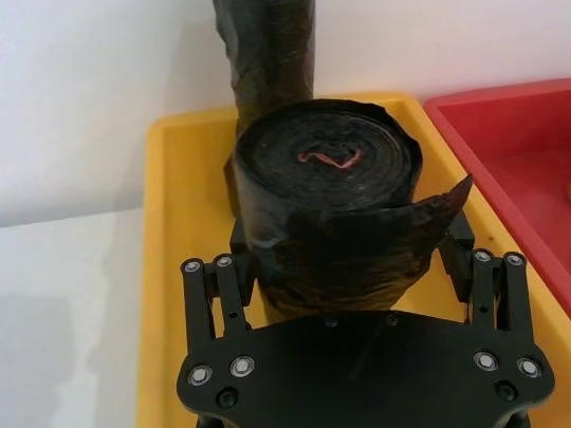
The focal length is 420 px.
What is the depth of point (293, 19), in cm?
19.9
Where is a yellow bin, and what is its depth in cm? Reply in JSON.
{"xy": [175, 225], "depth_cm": 24.0}
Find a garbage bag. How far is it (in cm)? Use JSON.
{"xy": [264, 6], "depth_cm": 19.2}
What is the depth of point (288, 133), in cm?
13.5
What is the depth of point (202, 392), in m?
0.10
